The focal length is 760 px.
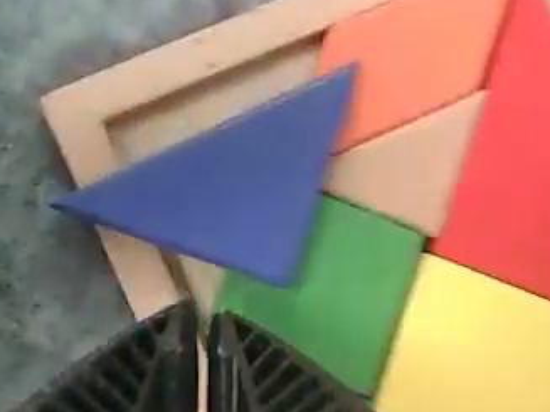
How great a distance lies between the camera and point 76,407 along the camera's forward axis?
10.3 centimetres

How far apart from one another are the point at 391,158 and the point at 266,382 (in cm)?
7.0

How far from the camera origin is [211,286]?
0.16m

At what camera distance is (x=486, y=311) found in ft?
0.55

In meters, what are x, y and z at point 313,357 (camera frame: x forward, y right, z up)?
(0.160, 0.008, -0.032)

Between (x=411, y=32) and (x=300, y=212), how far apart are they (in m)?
0.05

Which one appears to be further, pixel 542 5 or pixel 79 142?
pixel 542 5

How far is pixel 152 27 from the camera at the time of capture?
16.7 centimetres

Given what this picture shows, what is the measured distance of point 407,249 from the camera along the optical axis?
0.535 ft

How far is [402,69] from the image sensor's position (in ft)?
0.55

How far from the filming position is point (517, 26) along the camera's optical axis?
17.3cm

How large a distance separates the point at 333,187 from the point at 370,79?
0.97 inches

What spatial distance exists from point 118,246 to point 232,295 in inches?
1.02

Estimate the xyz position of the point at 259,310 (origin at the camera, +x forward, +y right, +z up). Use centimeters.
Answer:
(15.9, -0.3, -2.2)

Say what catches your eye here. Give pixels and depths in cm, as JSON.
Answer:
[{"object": "yellow triangle", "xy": [513, 370], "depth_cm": 16.8}, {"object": "dark blue triangle", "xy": [216, 184], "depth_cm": 15.0}, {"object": "green square", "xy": [337, 288], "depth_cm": 16.1}, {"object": "square wooden tray", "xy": [291, 12], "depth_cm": 16.4}, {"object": "red triangle", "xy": [544, 177], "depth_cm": 17.1}]

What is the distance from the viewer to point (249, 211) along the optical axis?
151 millimetres
